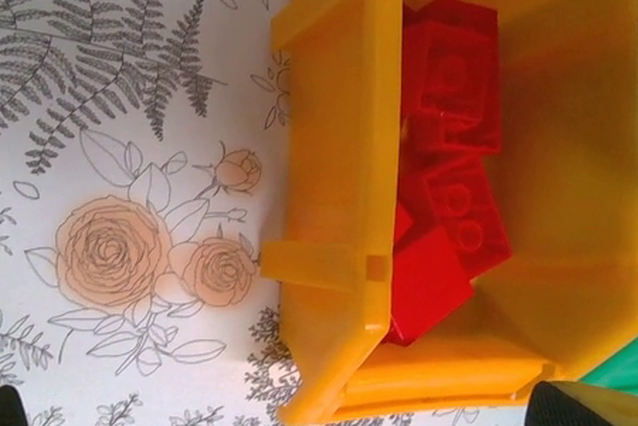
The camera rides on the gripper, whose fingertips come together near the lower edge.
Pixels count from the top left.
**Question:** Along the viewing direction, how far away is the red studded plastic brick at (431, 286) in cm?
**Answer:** 20.8

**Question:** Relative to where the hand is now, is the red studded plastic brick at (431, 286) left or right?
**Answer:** right

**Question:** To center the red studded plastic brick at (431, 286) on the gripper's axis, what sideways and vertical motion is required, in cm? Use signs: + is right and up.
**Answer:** [6.1, -4.5]

